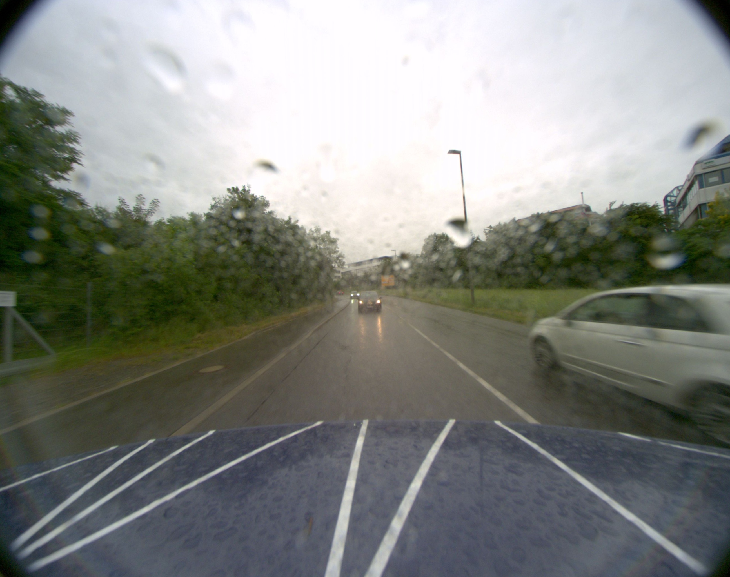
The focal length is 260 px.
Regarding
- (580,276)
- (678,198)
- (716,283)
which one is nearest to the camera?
(716,283)

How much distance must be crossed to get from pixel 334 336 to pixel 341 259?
31293 mm

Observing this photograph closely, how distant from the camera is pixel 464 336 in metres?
8.76

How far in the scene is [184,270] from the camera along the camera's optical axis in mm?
9307

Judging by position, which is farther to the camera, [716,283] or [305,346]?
[716,283]

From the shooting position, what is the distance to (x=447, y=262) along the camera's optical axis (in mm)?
55890

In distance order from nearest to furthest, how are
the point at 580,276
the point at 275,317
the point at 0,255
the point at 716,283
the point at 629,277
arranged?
the point at 0,255 < the point at 275,317 < the point at 716,283 < the point at 629,277 < the point at 580,276

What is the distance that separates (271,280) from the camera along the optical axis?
15.1 metres

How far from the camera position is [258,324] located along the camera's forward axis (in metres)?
12.7

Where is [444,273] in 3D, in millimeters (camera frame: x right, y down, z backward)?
(17219, -4028, -56497)

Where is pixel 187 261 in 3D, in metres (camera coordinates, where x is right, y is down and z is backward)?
(-6.16, -1.02, -8.84)

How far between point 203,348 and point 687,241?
109 feet

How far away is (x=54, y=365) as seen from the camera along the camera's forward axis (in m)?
6.29

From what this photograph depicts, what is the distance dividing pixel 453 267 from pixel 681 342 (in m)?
54.1

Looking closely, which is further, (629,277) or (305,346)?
(629,277)

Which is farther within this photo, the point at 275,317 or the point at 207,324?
the point at 275,317

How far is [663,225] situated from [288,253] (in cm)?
3523

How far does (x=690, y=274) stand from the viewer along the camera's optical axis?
75.4 feet

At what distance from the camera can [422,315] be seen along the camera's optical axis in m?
15.8

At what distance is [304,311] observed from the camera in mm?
19693

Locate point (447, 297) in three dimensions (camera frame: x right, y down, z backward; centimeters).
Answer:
(696, 54, -2189)

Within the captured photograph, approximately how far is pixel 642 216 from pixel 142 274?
3829cm

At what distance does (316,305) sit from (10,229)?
1856 centimetres
